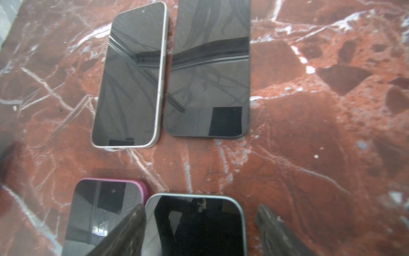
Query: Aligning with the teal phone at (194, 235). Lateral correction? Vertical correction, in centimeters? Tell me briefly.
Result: Move 0.2 centimetres to the left and 1.6 centimetres down.
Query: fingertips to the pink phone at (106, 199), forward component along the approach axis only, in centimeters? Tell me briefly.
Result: Still 2.0 centimetres.
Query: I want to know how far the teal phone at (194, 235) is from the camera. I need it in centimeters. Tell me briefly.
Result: 9.8 centimetres.
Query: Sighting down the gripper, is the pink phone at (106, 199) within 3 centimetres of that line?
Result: No
